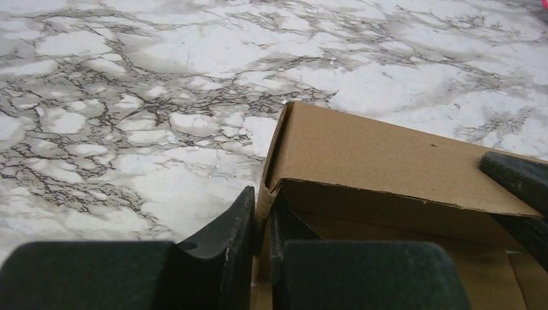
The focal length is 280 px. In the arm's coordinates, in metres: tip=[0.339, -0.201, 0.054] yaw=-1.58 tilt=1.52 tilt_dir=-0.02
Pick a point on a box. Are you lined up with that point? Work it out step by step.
Box: at (379, 181)
Where the gripper would land if it went straight down: (263, 193)
Gap right in the picture: about 0.033 m
Gap up in the picture: about -0.026 m, after correcting for the viewing angle (in raw pixels, the point is above the landing spot)
Picture right, in the arm's axes = (cos(yaw), sin(yaw)) = (cos(-1.58), sin(-1.58)) = (-0.009, -1.000)
Picture up, in the arm's axes = (-sin(yaw), cos(yaw)) = (1.000, -0.009)
Move = gap right * picture right + gap up * picture up = 0.033 * (-0.009, -1.000) + (-0.026) * (1.000, -0.009) = (-0.026, -0.033) m
Target = tip + move = (0.339, -0.201) + (-0.026, -0.033) = (0.313, -0.234) m
Distance to move = sqrt((-0.026)^2 + (-0.033)^2) = 0.042 m
Lined up (within 0.02 m)? 0.042 >= 0.02, so no
